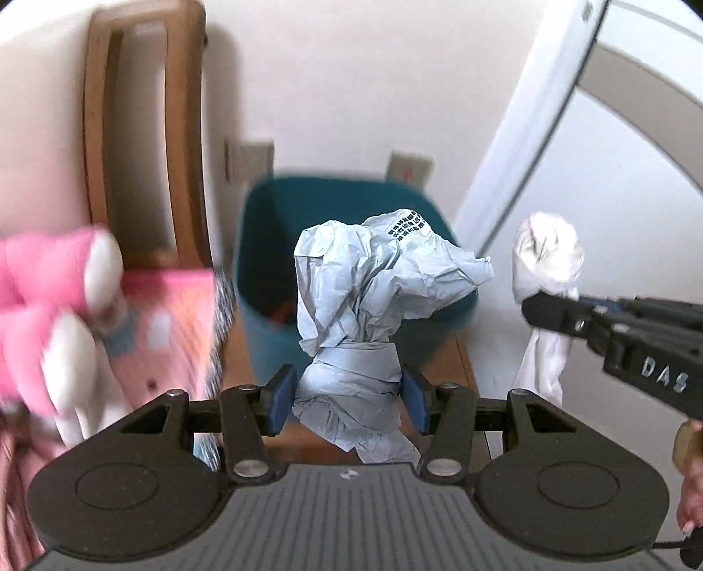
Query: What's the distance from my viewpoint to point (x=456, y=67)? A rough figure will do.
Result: 0.41 m
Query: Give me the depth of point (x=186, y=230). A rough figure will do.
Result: 0.46 m
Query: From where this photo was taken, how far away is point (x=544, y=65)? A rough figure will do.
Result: 0.35 m
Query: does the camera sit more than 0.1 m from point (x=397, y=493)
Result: no
